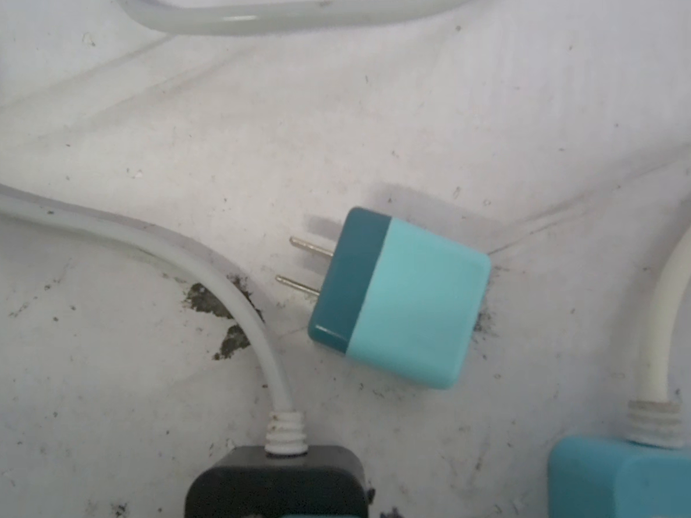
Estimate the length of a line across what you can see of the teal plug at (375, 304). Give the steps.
Actual span ~ 4.0 cm
Endpoints: (355, 359), (406, 223)
Span in pixels = sqrt((406 - 355)**2 + (359 - 223)**2) = 145 px
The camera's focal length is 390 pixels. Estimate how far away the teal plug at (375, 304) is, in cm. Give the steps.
Depth = focal length * actual span / span in pixels = 390 * 4.0 / 145 = 10.8 cm
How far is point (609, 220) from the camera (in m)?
0.14
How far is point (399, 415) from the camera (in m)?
0.13
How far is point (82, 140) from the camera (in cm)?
15.7
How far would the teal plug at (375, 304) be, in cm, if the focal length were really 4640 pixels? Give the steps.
Depth = focal length * actual span / span in pixels = 4640 * 4.0 / 145 = 128.0 cm
